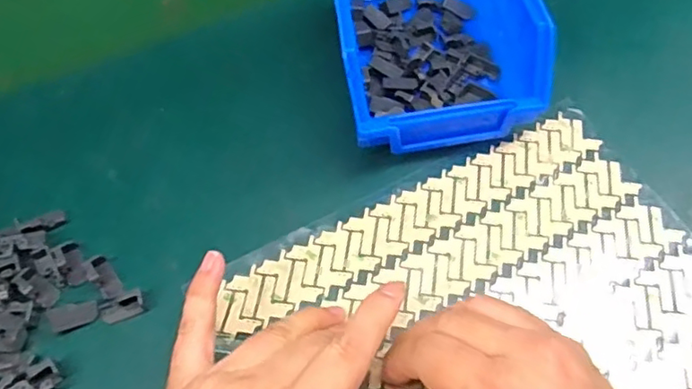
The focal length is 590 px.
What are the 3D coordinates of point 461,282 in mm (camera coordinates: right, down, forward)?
(60, 45, 304)

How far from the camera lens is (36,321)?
307mm

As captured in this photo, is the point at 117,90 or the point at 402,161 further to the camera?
the point at 117,90

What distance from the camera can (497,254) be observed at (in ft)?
1.02

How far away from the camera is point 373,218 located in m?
0.32

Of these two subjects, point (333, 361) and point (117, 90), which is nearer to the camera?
point (333, 361)

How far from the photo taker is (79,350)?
30.4 centimetres

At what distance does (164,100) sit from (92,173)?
0.06m

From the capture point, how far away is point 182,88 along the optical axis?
0.38 m

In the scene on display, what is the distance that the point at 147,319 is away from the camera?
30.6 centimetres

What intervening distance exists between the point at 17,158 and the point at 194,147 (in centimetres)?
10.0

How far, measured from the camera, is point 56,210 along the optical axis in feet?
1.10

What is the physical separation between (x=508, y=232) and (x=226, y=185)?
161 mm

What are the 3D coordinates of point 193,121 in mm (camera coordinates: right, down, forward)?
(-92, -45, 365)

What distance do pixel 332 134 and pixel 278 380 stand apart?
0.17 m

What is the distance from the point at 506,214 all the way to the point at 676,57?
0.17 meters

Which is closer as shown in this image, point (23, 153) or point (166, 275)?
point (166, 275)

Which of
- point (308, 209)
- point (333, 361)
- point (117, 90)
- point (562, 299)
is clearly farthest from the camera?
point (117, 90)

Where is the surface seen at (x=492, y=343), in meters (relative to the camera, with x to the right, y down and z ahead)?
(0.056, 0.057, 0.227)

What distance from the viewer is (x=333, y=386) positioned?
0.23m

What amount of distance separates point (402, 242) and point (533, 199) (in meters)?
0.08

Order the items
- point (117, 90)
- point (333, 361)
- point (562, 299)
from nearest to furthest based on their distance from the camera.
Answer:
point (333, 361) → point (562, 299) → point (117, 90)

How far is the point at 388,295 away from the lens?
0.843ft
